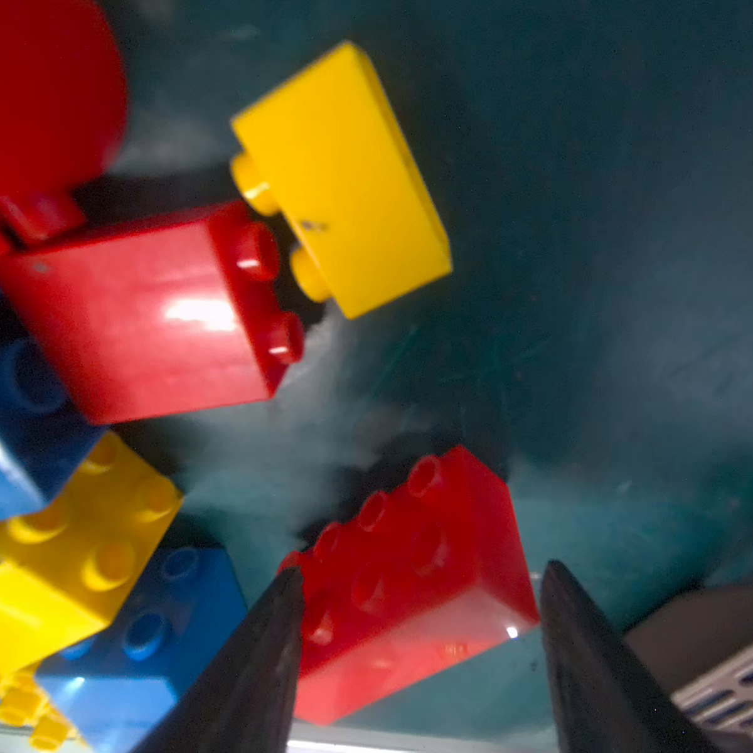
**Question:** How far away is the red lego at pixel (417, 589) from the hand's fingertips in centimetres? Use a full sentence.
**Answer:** From the end effector fingertips to the red lego at pixel (417, 589) it is 1.0 centimetres.

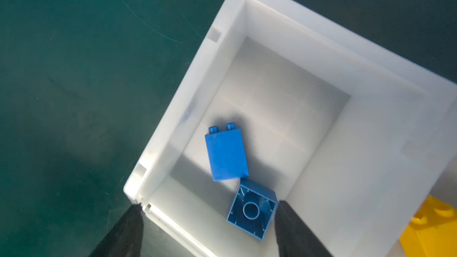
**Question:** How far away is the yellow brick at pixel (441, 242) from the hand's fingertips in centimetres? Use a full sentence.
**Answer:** From the end effector fingertips to the yellow brick at pixel (441, 242) it is 16.4 centimetres.

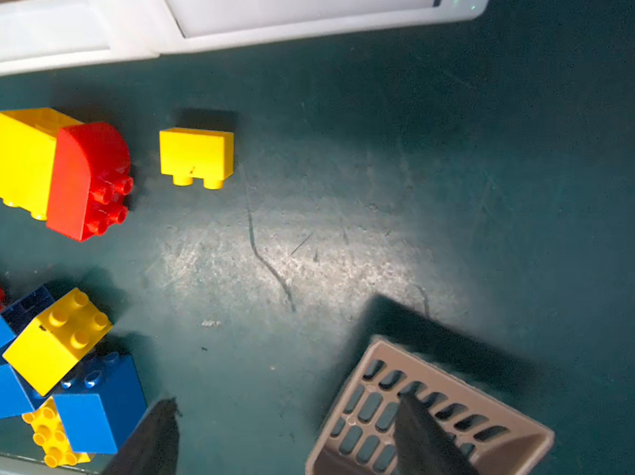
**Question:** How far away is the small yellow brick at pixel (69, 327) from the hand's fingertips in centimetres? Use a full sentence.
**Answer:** From the end effector fingertips to the small yellow brick at pixel (69, 327) it is 15.7 centimetres.

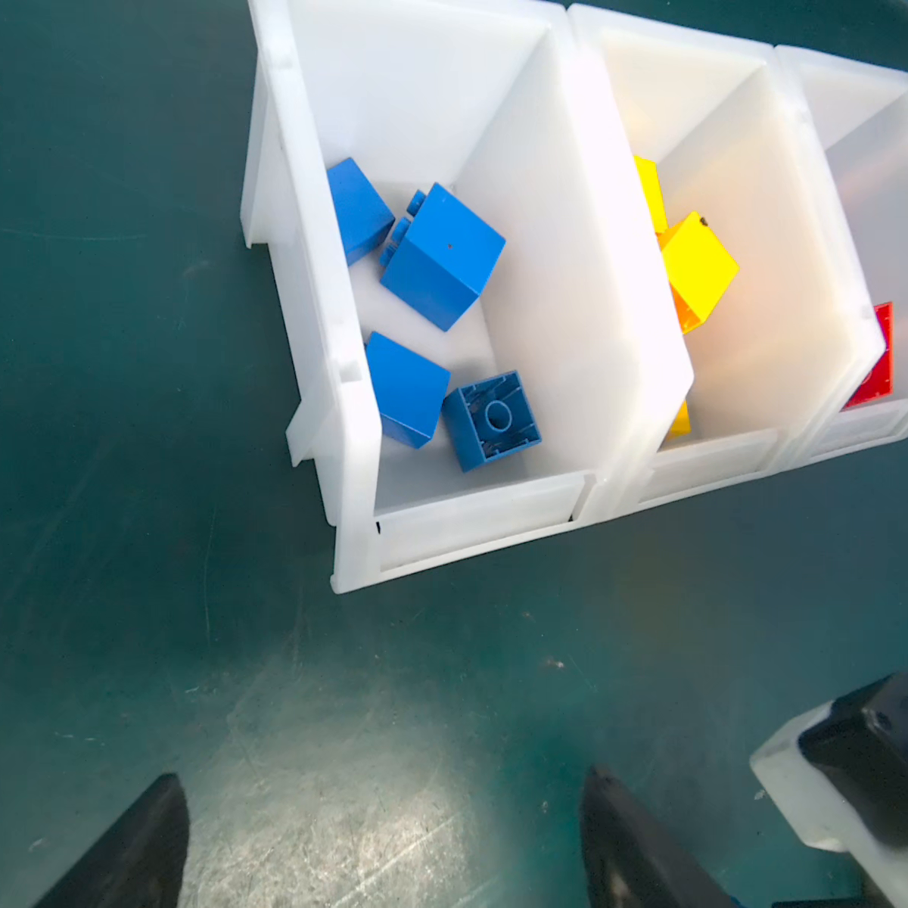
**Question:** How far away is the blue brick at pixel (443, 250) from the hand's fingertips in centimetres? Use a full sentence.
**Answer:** From the end effector fingertips to the blue brick at pixel (443, 250) it is 18.3 centimetres.

